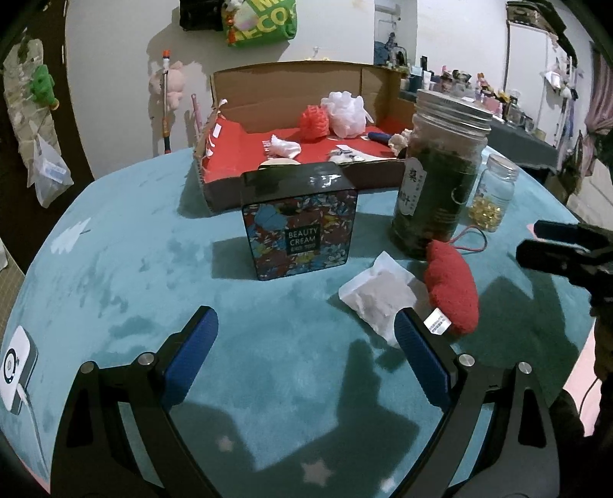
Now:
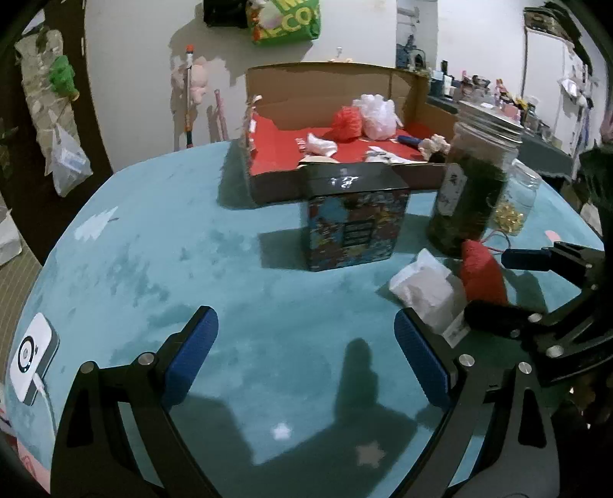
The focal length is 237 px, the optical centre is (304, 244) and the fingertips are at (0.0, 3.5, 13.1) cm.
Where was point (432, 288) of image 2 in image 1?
[389, 295]
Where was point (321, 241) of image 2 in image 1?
[264, 250]
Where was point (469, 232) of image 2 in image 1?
[434, 232]
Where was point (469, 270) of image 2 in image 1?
[433, 274]
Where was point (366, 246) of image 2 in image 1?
[315, 252]
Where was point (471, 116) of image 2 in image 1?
[431, 105]
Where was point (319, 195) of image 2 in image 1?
[251, 203]
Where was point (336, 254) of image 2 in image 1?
[284, 262]
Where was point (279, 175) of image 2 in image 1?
[232, 181]
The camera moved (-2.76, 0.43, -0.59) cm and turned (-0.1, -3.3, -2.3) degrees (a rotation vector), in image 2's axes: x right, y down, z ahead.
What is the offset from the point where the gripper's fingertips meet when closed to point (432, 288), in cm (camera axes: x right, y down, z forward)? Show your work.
In image 1: (389, 295)
Lens distortion: too large to triangulate
Estimated depth ≈ 14.6 cm
Right of the camera ≈ 8.9 cm
Down from the camera ≈ 3.1 cm
Offset = (right, down, depth) − fingertips = (8.9, 3.1, 14.6) − (0.0, 3.5, 13.1) = (8.9, -0.4, 1.5) cm
Would the fingertips close on that exact spot? no
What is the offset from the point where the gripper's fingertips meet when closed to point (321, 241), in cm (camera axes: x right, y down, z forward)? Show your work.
In image 1: (264, 250)
Lens distortion: small
Without the rotation = (264, 250) rotated by (0.1, 3.3, 2.3) degrees = (278, 248)
Shift in x = 278 − 321 = -43 px
Pixels from centre = 278 − 304 = -26 px
Depth = (focal length × move right − pixels from centre × move ahead) ÷ shift = (237 × (-2.76) − (-26) × (-0.59)) ÷ (-43) = (-654.12 − 15.34) ÷ (-43) = -669.46 ÷ (-43) = 15.6 cm
Right of the camera = (x − centre x) × depth ÷ focal length = (321 − 304) × 15.6 ÷ 237 = 1.1 cm
Down from the camera = (y − centre y) × depth ÷ focal length = (241 − 244) × 15.6 ÷ 237 = -0.2 cm
Offset = (right, down, depth) − fingertips = (1.1, -0.2, 15.6) − (0.0, 3.5, 13.1) = (1.1, -3.7, 2.5) cm
Would the fingertips close on that exact spot? no
